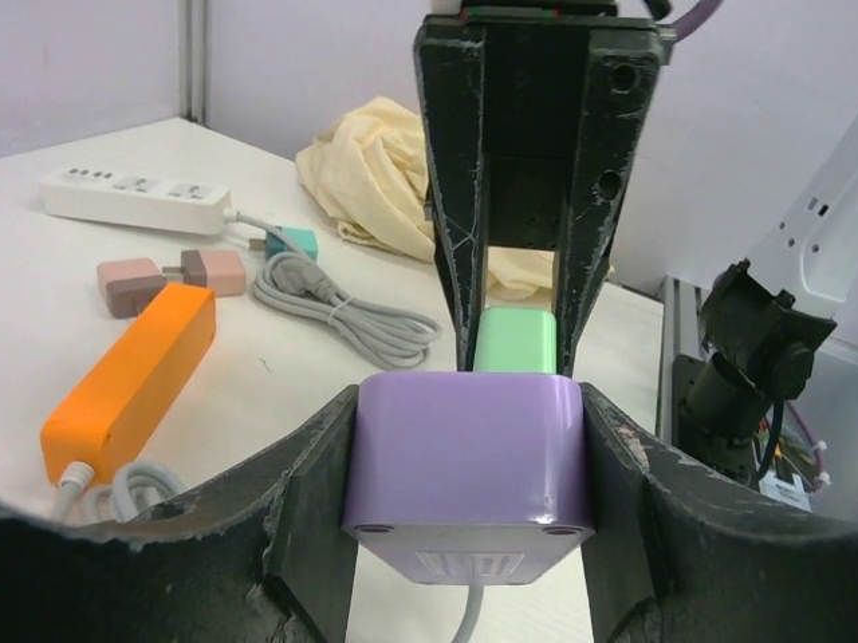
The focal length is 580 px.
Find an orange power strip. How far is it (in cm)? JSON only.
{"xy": [99, 427], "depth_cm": 30.2}
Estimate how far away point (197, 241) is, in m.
0.553
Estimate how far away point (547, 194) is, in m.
0.223
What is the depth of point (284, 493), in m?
0.081
